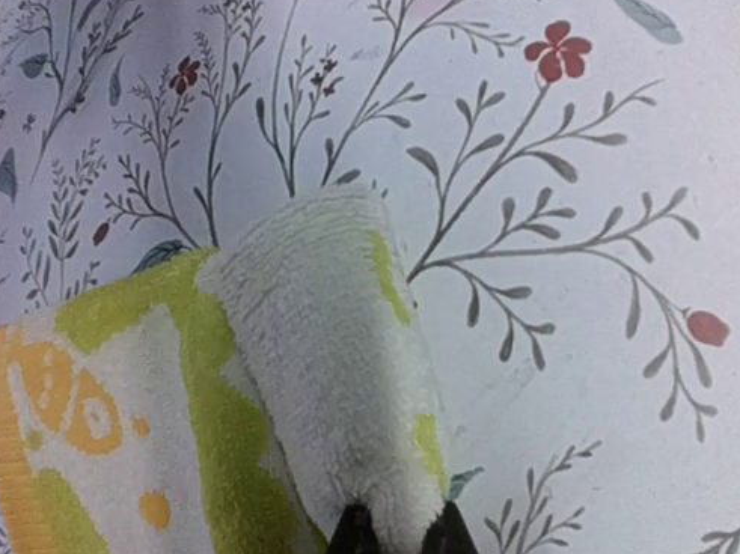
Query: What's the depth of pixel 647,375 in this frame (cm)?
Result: 10.0 centimetres
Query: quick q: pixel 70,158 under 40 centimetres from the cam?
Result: Yes
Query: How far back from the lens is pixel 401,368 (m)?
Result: 0.093 metres
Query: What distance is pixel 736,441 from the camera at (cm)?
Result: 9.0 centimetres
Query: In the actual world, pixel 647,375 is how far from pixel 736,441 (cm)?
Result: 2.7 centimetres
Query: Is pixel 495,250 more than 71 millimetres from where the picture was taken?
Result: Yes
